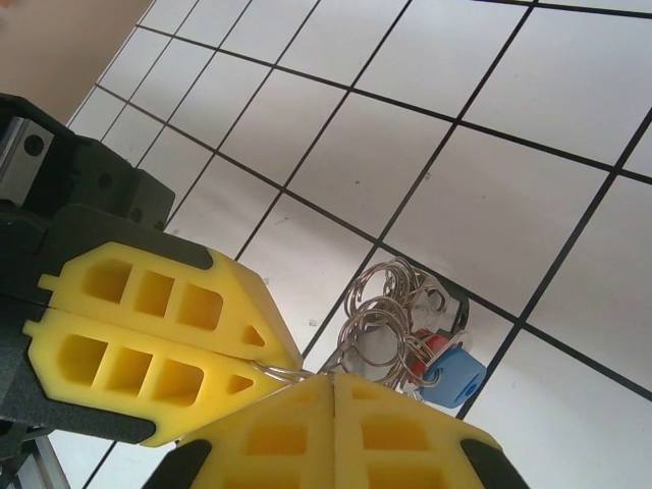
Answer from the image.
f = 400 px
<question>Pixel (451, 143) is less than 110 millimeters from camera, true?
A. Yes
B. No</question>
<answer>B</answer>
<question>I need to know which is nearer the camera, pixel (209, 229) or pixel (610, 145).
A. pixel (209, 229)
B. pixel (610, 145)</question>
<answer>B</answer>
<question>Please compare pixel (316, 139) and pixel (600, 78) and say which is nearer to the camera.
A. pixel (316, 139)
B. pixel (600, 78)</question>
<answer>B</answer>
